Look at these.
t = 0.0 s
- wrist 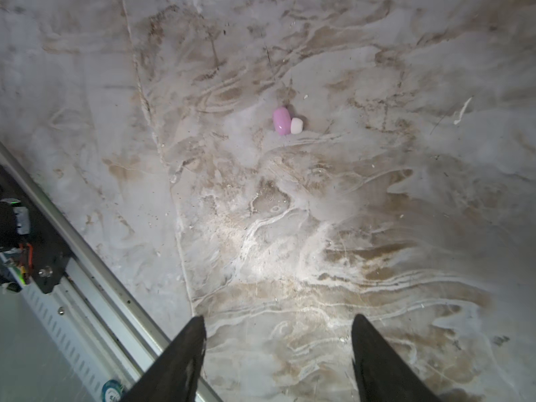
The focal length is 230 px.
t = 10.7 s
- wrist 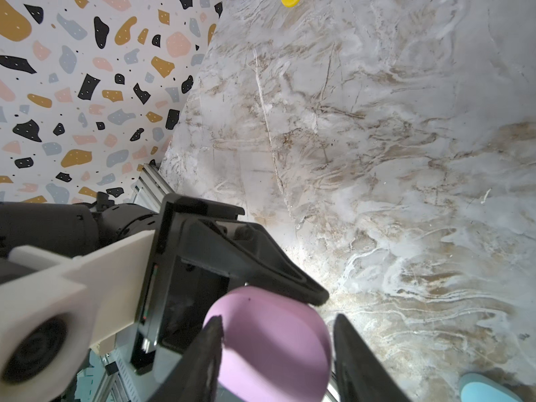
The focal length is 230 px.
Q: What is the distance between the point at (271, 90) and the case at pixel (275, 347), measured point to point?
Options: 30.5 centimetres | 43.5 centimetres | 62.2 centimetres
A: 43.5 centimetres
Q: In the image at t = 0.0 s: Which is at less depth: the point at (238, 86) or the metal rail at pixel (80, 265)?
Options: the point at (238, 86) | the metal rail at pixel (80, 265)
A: the point at (238, 86)
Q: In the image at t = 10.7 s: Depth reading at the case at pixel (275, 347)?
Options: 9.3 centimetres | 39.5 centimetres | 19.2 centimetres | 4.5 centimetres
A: 9.3 centimetres
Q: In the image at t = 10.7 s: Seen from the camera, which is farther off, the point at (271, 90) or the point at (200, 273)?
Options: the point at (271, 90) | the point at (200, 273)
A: the point at (271, 90)
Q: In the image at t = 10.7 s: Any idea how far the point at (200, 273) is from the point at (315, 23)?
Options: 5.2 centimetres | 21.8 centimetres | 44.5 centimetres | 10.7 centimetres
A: 44.5 centimetres
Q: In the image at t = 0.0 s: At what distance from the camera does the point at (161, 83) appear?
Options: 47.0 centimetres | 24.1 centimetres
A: 24.1 centimetres
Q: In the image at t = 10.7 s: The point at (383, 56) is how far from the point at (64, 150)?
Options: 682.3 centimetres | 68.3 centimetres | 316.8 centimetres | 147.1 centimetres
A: 68.3 centimetres
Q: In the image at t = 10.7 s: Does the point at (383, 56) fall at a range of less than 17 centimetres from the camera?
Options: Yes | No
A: No
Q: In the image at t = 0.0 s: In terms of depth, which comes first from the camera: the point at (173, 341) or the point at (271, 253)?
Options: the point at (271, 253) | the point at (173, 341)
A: the point at (173, 341)
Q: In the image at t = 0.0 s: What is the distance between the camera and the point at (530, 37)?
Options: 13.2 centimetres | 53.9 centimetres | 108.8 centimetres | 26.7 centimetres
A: 13.2 centimetres
